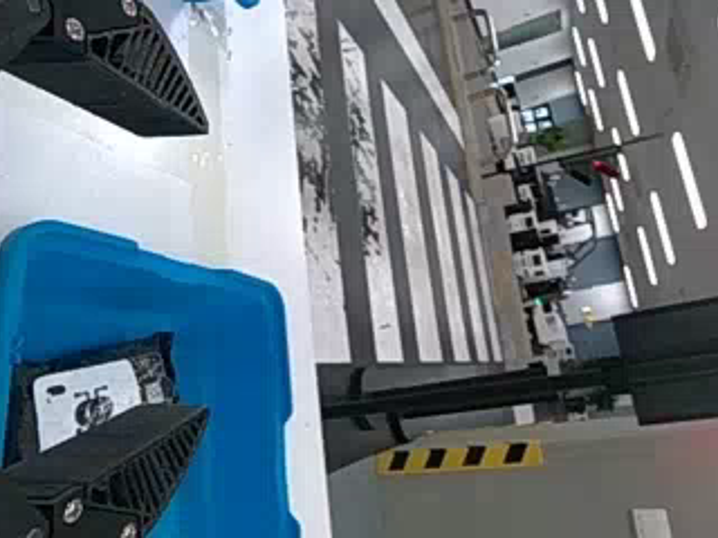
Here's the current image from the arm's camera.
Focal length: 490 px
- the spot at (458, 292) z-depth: 4.837 m
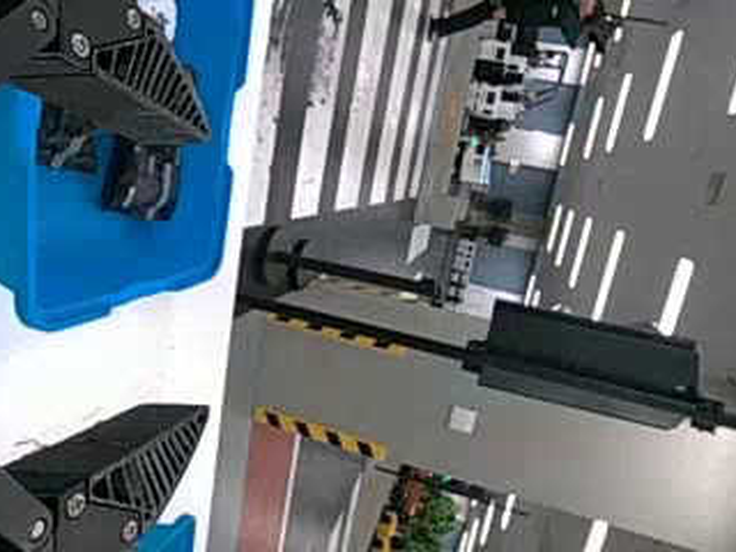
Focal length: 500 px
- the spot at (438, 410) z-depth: 2.627 m
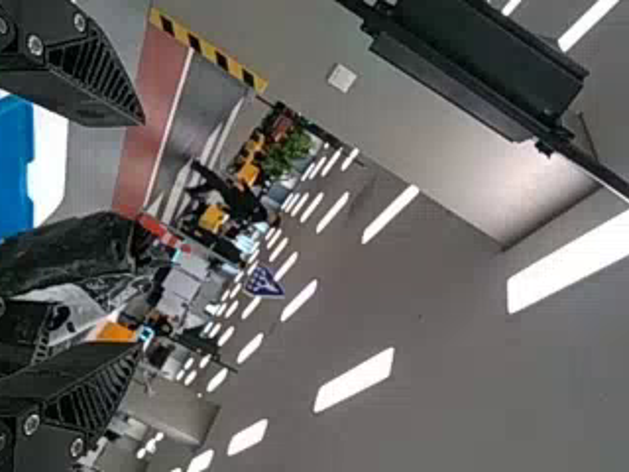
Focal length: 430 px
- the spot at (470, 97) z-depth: 1.630 m
